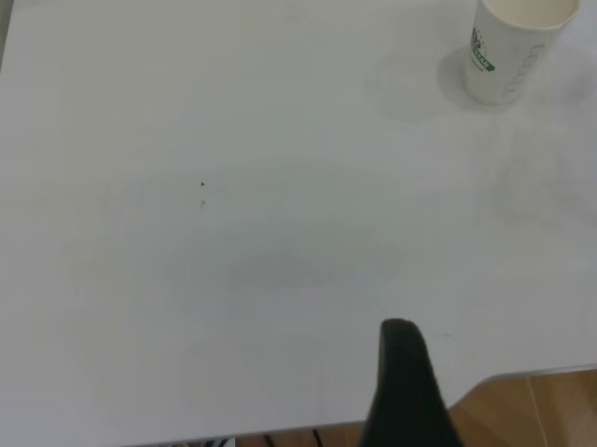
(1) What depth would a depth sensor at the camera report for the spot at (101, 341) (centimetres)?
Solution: 49.7 centimeters
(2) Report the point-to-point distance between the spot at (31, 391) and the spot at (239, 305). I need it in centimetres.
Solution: 18.4 centimeters
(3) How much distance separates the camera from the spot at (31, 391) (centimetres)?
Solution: 48.0 centimeters
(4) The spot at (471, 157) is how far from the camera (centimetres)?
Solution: 56.8 centimeters
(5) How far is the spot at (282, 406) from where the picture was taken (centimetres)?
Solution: 47.0 centimeters
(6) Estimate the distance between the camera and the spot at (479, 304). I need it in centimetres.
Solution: 50.3 centimeters
